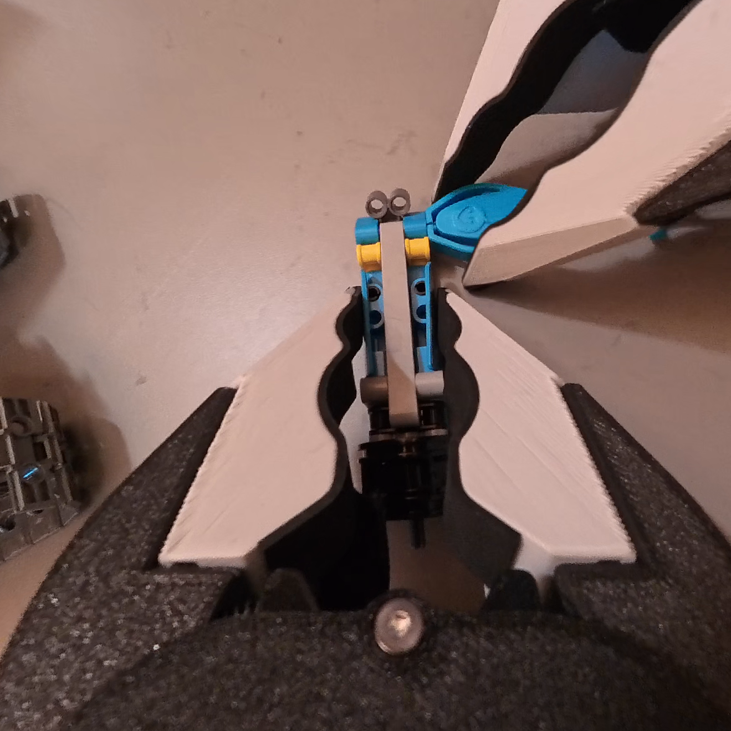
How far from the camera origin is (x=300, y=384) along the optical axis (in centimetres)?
9.6

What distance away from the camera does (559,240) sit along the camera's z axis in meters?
0.106

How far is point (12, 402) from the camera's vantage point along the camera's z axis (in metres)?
0.154

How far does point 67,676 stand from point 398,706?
38 mm

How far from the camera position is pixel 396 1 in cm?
18.4

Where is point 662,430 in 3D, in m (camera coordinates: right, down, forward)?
(0.089, 0.019, 0.127)

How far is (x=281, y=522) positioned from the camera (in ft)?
0.230

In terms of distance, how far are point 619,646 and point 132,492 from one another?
2.82 inches

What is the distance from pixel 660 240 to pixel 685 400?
0.174 feet

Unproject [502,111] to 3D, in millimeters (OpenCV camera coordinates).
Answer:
(40, -72, 119)

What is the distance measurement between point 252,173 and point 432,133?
7.5 centimetres

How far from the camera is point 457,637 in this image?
52mm

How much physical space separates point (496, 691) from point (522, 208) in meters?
0.103

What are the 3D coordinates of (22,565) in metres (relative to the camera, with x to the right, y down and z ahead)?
(-0.119, 0.070, 0.176)

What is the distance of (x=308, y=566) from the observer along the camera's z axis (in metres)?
0.074

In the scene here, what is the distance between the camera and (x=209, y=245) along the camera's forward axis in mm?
184

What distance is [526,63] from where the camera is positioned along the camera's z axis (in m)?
0.105
